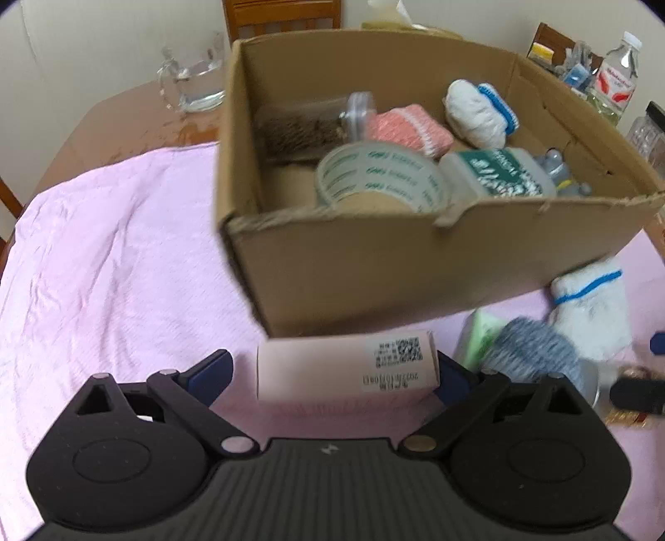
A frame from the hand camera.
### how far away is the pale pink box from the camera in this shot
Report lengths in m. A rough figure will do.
0.12

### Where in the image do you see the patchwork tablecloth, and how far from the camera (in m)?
not found

